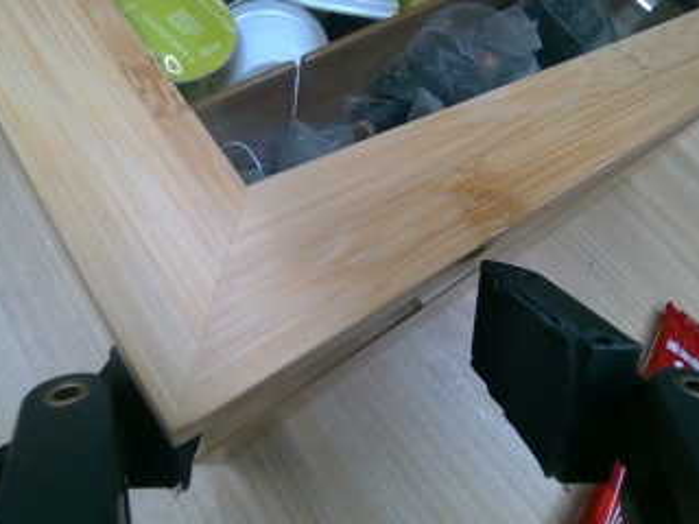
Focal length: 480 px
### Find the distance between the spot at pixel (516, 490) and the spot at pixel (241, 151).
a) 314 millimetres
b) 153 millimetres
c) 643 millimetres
b

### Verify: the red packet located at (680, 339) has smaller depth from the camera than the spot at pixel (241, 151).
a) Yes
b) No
b

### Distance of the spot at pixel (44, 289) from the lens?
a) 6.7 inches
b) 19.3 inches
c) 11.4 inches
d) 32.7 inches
a

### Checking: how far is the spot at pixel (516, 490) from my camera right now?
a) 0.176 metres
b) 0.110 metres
a

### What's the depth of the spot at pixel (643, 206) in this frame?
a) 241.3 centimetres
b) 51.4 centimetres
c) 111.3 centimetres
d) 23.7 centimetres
d

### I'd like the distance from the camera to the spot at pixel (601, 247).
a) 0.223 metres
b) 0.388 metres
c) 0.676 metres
a

